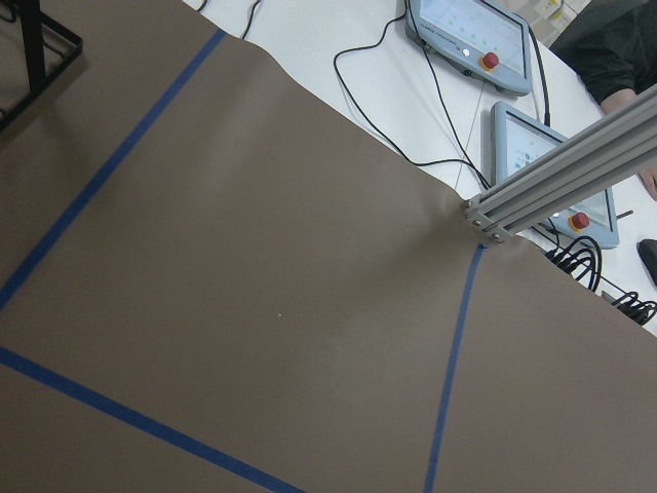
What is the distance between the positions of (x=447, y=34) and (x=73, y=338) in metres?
0.825

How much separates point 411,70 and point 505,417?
1.989 ft

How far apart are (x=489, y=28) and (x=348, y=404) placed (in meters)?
0.853

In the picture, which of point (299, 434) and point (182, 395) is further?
point (299, 434)

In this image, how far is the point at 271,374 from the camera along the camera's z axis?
42.6 centimetres

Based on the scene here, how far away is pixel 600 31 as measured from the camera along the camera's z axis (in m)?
1.152

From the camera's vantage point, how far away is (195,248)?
0.437 metres

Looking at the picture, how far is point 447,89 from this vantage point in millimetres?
880

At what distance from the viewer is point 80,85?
444mm

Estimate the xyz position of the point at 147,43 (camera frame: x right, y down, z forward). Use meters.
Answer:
(-0.188, -0.213, 0.494)

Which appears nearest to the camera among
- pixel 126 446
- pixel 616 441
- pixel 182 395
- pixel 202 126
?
pixel 126 446

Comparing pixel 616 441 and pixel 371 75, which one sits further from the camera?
pixel 371 75

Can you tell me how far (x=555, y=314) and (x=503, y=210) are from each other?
0.539 ft

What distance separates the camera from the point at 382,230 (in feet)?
1.786

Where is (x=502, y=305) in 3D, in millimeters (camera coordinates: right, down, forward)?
(214, 70, 586)

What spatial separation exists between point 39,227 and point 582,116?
1106 millimetres

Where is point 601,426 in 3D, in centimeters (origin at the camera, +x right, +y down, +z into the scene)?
(33.6, 22.0, 58.5)

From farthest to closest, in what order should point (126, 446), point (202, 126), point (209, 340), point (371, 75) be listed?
point (371, 75) > point (202, 126) > point (209, 340) > point (126, 446)

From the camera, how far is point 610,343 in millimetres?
652

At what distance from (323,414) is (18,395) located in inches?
9.50

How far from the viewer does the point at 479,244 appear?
607mm

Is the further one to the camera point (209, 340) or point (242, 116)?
point (242, 116)

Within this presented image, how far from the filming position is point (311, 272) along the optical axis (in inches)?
19.00
